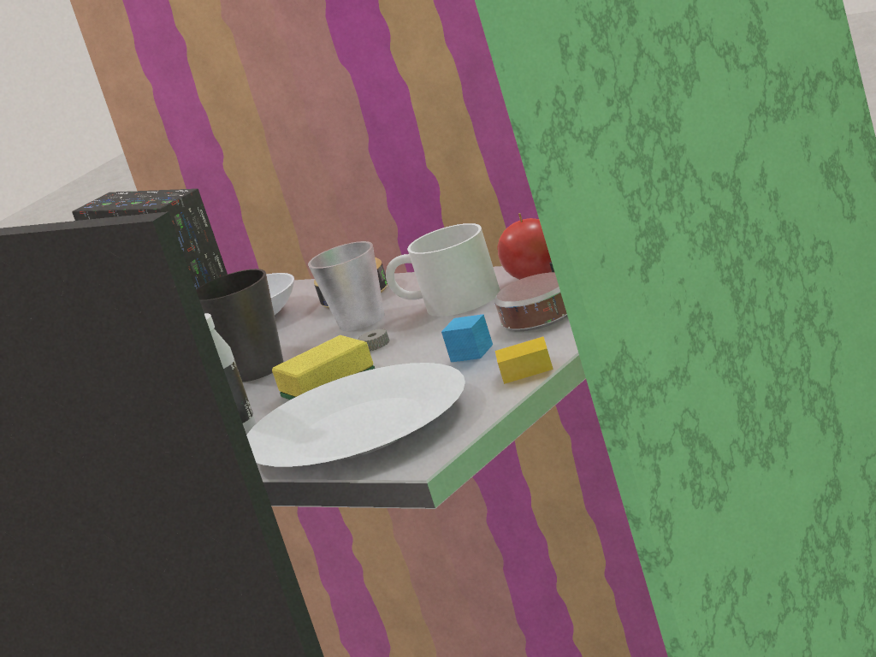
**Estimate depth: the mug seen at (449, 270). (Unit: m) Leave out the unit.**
2.48

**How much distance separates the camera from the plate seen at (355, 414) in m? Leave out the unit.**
2.28

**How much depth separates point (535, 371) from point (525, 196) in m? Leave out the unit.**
0.67

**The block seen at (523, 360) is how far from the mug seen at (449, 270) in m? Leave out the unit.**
0.27

